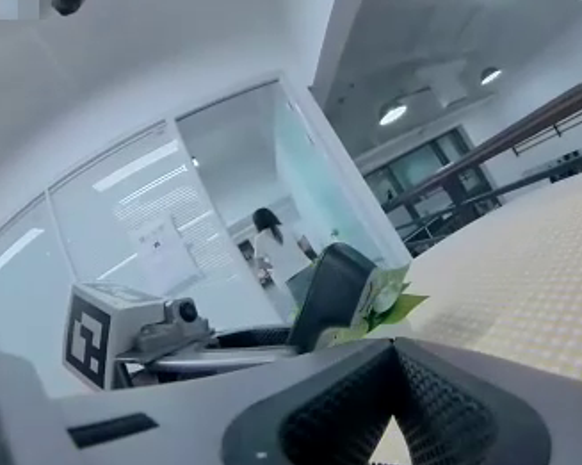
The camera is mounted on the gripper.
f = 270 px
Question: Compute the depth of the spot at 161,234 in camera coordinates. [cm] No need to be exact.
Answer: Looks like 191 centimetres.

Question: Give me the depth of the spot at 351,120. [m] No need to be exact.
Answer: I'd say 4.51 metres.

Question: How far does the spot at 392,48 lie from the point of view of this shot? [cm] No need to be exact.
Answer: The camera is 355 centimetres from the spot at 392,48.

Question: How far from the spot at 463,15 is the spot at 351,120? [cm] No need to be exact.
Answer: Around 272 centimetres.

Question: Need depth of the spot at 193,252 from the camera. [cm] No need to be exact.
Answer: Maybe 191 centimetres.

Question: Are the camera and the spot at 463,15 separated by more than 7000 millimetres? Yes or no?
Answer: No.

